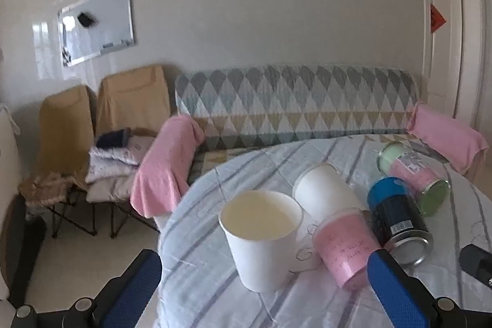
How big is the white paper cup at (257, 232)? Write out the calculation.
Physical size ≈ 10.1 cm
Opposite edges: (247, 288), (266, 190)
Apparent size = √((266 - 247)² + (288 - 190)²) = 100 px
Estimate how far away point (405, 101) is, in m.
1.429
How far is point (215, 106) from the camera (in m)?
1.314
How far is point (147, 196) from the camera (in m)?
0.853
